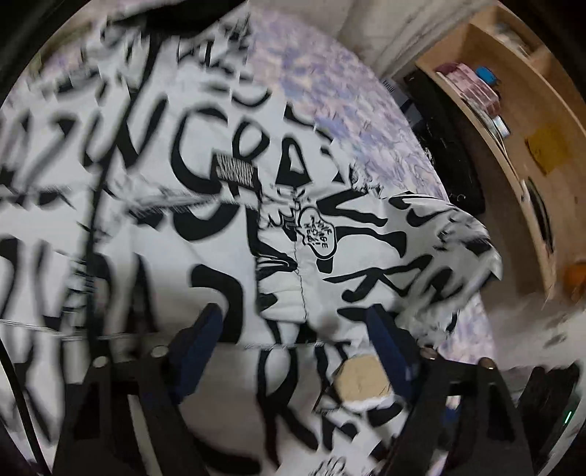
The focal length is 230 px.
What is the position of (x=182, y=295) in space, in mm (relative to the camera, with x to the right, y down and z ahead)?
(-67, 29, 126)

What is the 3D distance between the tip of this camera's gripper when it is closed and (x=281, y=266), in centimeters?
4.7

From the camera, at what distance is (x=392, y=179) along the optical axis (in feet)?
1.158

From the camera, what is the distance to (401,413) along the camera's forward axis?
0.504ft

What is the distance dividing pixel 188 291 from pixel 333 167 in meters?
0.210

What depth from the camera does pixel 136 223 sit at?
0.410 feet

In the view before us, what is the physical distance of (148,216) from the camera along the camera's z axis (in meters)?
0.132

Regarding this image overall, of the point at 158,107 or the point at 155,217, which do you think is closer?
the point at 155,217

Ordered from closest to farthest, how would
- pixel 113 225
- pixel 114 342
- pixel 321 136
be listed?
1. pixel 114 342
2. pixel 113 225
3. pixel 321 136

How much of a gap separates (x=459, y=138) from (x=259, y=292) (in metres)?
1.041

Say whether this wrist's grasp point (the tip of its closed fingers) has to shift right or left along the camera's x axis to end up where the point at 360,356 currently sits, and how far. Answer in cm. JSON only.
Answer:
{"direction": "right", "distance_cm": 5.8}

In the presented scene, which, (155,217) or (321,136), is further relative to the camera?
(321,136)

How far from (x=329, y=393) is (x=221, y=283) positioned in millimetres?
112

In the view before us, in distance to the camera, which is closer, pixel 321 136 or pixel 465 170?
pixel 321 136

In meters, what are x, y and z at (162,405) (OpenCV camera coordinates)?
(-0.039, 0.047, 0.047)

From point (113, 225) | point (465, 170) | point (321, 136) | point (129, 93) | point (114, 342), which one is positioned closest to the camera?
point (114, 342)

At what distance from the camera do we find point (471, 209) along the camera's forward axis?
697 mm

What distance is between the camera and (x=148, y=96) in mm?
157

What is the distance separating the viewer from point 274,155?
0.695ft

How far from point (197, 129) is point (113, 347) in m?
0.190

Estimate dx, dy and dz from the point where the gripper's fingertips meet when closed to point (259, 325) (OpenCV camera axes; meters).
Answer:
(-0.021, 0.017, 0.015)

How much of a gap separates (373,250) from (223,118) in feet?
0.659

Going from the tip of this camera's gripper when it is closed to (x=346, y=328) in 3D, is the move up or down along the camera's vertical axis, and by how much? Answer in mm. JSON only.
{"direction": "down", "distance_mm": 31}

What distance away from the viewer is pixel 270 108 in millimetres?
238

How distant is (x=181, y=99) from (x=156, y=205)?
0.129 metres

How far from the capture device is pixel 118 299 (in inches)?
4.01

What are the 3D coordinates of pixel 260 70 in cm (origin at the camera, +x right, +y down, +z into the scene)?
(-5.0, -29.1, 28.2)
